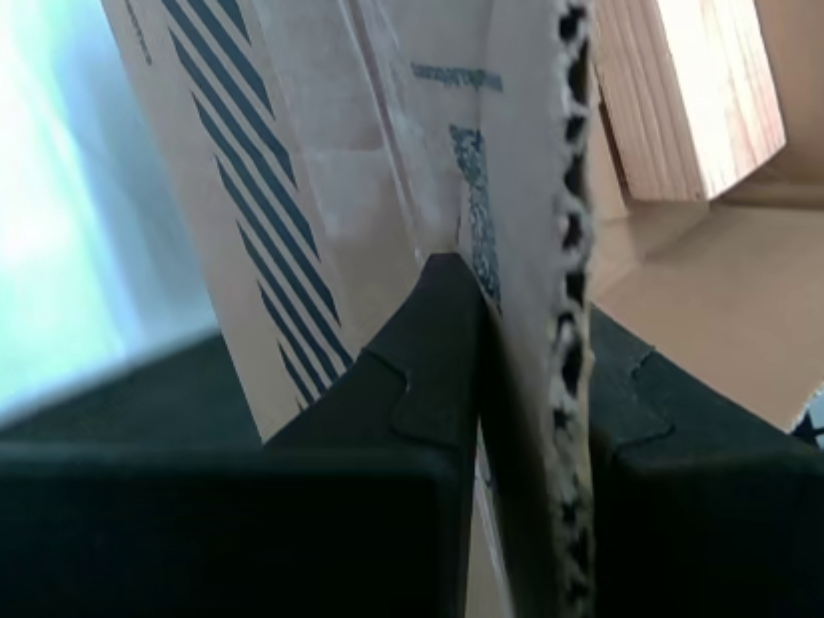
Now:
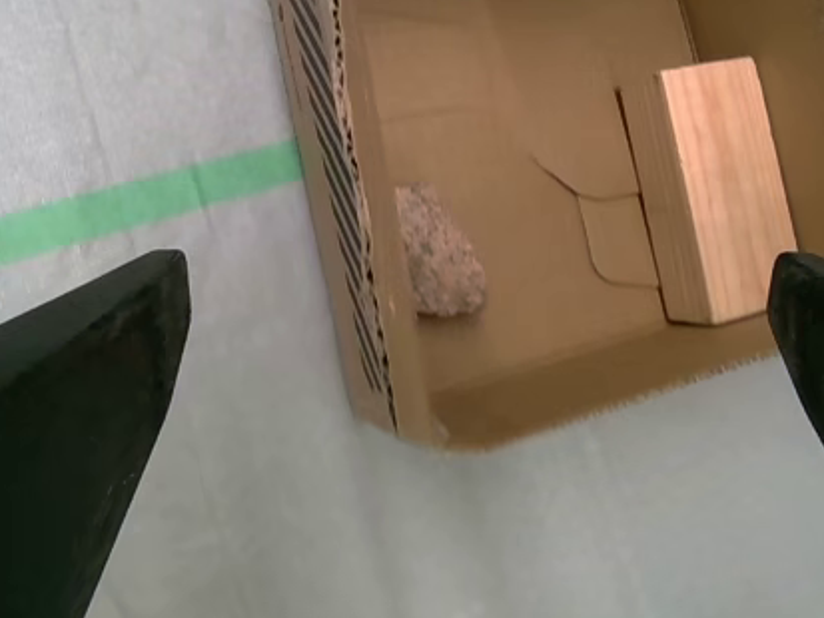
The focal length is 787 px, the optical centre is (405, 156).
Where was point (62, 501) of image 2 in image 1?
on the gripper
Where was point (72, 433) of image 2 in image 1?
on the gripper
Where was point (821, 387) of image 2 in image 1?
on the gripper
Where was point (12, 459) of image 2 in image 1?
on the gripper
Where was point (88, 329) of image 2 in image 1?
on the gripper
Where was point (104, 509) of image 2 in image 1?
on the gripper
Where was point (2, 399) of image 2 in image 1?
on the gripper
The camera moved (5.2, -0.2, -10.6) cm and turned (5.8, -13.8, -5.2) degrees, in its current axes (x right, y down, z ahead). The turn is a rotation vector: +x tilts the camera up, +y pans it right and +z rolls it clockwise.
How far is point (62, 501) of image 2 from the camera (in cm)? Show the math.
In image 1: it moves with the camera, so can't triangulate
Depth ~ 7.5 cm
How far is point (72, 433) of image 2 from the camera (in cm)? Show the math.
In image 1: it moves with the camera, so can't triangulate
Depth ~ 7.7 cm
